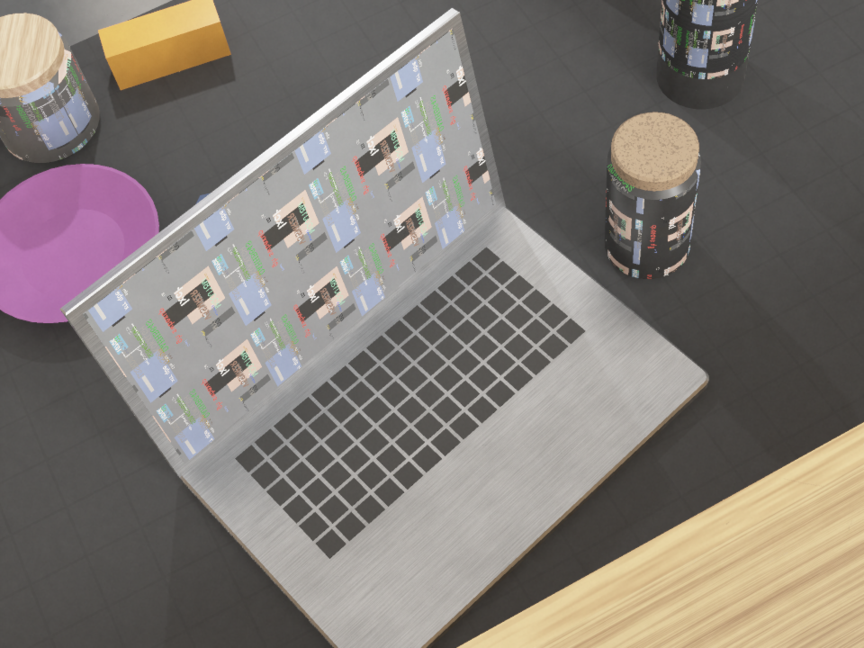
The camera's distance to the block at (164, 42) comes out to 119.9 cm.
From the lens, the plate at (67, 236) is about 115.0 cm away.
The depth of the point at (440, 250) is 108.7 cm.
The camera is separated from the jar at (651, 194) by 97.7 cm.
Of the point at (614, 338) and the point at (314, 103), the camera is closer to the point at (614, 338).
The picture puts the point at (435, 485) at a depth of 99.7 cm.
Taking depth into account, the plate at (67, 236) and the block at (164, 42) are 19.5 cm apart.
